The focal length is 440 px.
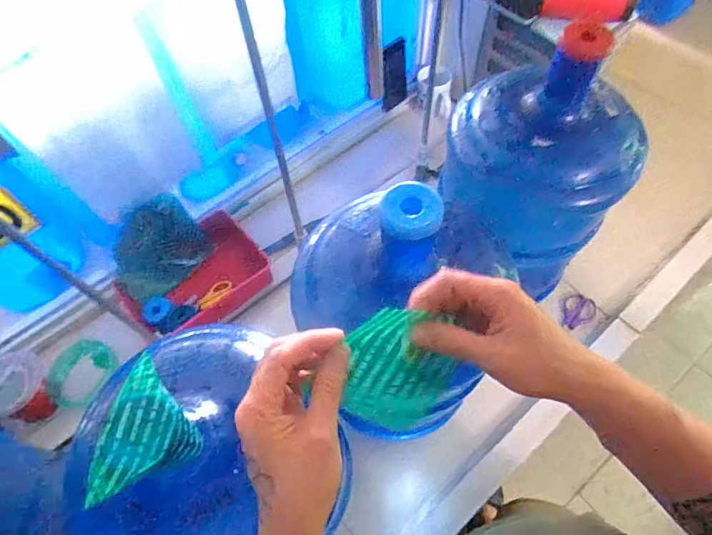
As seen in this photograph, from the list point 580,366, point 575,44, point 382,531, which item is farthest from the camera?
point 382,531

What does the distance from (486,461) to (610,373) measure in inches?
18.83

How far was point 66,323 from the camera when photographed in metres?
0.826

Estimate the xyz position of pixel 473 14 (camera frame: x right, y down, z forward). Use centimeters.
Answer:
(24.6, -52.9, 91.3)

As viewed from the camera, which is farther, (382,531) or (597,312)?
(597,312)

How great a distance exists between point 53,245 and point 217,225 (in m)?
0.305

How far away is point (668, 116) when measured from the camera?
1.565 meters

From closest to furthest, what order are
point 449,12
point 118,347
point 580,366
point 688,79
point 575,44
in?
point 580,366 < point 575,44 < point 118,347 < point 449,12 < point 688,79

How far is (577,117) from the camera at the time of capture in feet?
1.748

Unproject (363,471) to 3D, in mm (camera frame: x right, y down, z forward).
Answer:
(12, 332, 709)

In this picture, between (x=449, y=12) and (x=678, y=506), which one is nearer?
(x=678, y=506)

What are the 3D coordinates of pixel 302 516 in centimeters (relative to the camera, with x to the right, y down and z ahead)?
(-3.4, 15.8, 27.8)

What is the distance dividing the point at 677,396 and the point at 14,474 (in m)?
2.080

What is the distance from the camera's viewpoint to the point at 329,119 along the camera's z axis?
1032 millimetres

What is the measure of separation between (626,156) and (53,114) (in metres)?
0.798

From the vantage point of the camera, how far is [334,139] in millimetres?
1055

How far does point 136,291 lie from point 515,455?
0.745m

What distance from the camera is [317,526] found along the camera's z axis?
0.942ft

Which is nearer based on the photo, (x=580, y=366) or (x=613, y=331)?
(x=580, y=366)

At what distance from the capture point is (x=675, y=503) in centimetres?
32.0

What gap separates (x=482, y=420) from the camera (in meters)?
0.716

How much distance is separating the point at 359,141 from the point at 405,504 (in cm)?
79.8

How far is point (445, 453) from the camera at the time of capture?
2.292 ft
